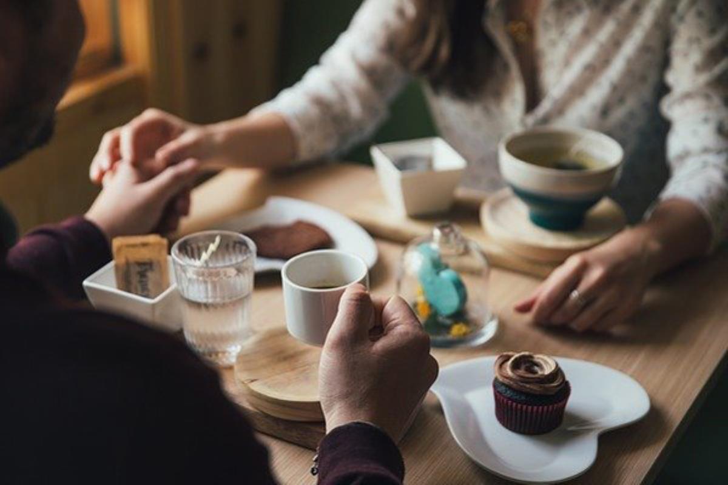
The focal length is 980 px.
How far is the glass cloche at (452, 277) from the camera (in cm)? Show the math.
Endpoints: (446, 223), (446, 347)
Real size ≈ 16.2 cm
Size in pixels = 347 - 223 = 124 px
Distance from the camera = focal length × real size / size in pixels = 980 × 16.2 / 124 = 128.0 cm
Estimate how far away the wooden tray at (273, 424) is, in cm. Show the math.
Endpoints: (219, 372), (324, 434)
Real size ≈ 13.1 cm
Size in pixels = √((324 - 219)² + (434 - 372)²) = 122 px
Distance from the camera = focal length × real size / size in pixels = 980 × 13.1 / 122 = 105.2 cm
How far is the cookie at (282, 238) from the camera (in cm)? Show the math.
Endpoints: (256, 247), (330, 235)
Real size ≈ 10.6 cm
Size in pixels = √((330 - 256)² + (247 - 235)²) = 75 px
Distance from the camera = focal length × real size / size in pixels = 980 × 10.6 / 75 = 138.5 cm
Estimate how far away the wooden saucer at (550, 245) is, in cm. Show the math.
Endpoints: (479, 213), (625, 226)
Real size ≈ 21.5 cm
Size in pixels = √((625 - 479)² + (226 - 213)²) = 147 px
Distance from the camera = focal length × real size / size in pixels = 980 × 21.5 / 147 = 143.3 cm
